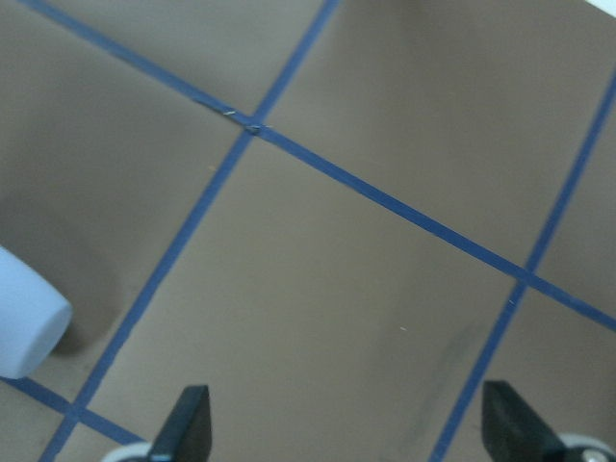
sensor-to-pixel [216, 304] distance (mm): 341
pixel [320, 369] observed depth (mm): 341
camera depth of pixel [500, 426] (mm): 131
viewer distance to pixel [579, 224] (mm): 367
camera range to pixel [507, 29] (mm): 383
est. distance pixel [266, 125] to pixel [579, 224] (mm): 270
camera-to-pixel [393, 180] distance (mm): 361
